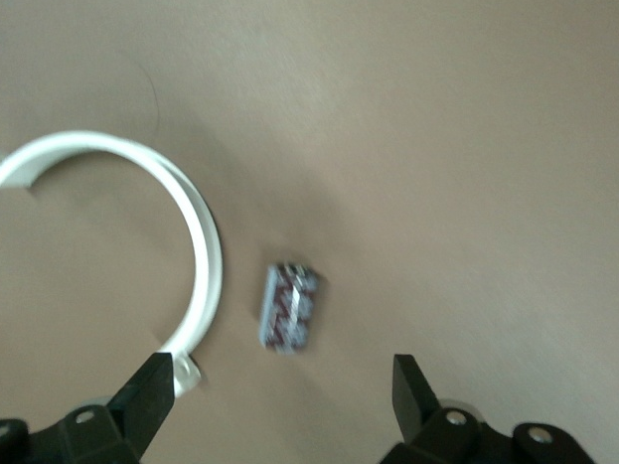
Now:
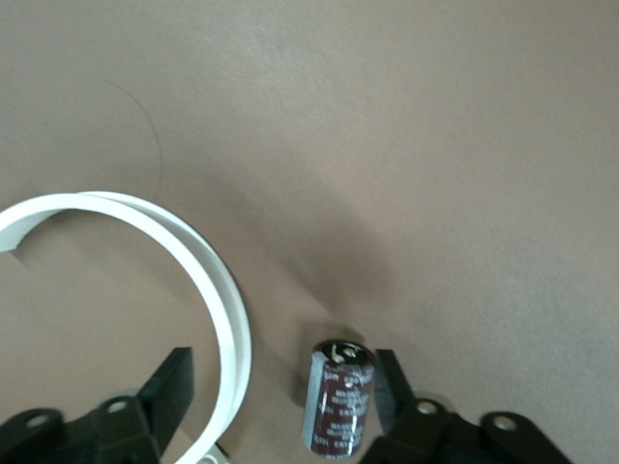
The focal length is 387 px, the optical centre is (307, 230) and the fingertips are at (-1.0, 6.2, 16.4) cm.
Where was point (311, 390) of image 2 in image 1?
[266, 297]
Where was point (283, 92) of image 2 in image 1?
[259, 66]
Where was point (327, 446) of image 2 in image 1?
[277, 342]
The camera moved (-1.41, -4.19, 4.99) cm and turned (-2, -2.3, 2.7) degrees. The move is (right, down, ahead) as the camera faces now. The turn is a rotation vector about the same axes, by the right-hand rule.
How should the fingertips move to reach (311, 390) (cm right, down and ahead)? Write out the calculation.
In image 1: (266, 297)
Lens distortion: small
With the camera's turn undone = (266, 297) rotated by (2, 2.3, -2.7) degrees = (285, 284)
Shift in y = 284 − 390 = -106 px
Pixels from centre = 284 − 230 = 54 px
Depth = (focal length × move down − pixels from centre × move ahead) ÷ shift = (387 × (-4.19) − 54 × 4.99) ÷ (-106) = (-1621.53 − 269.46) ÷ (-106) = -1890.99 ÷ (-106) = 17.8 cm
Right of the camera = (x − centre x) × depth ÷ focal length = (311 − 307) × 17.8 ÷ 387 = 0.2 cm
Down from the camera = (y − centre y) × depth ÷ focal length = (390 − 230) × 17.8 ÷ 387 = 7.4 cm
Offset = (right, down, depth) − fingertips = (0.2, 7.4, 17.8) − (-1.0, 6.2, 16.4) = (1.2, 1.2, 1.4) cm
If I closed now, would that point be between the fingertips? maybe
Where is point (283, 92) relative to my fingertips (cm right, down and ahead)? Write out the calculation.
In image 1: (259, 66)
Lens distortion: small
With the camera's turn undone = (259, 66) rotated by (2, 2.3, -2.7) degrees = (266, 53)
Shift in y = 53 − 92 = -39 px
Pixels from centre = 53 − 230 = -177 px
Depth = (focal length × move down − pixels from centre × move ahead) ÷ shift = (387 × (-4.19) − (-177) × 4.99) ÷ (-39) = (-1621.53 − (-883.23)) ÷ (-39) = -738.3 ÷ (-39) = 18.9 cm
Right of the camera = (x − centre x) × depth ÷ focal length = (283 − 307) × 18.9 ÷ 387 = -1.2 cm
Down from the camera = (y − centre y) × depth ÷ focal length = (92 − 230) × 18.9 ÷ 387 = -6.7 cm
Offset = (right, down, depth) − fingertips = (-1.2, -6.7, 18.9) − (-1.0, 6.2, 16.4) = (-0.2, -12.9, 2.5) cm
If I closed now, would that point be between the fingertips? no
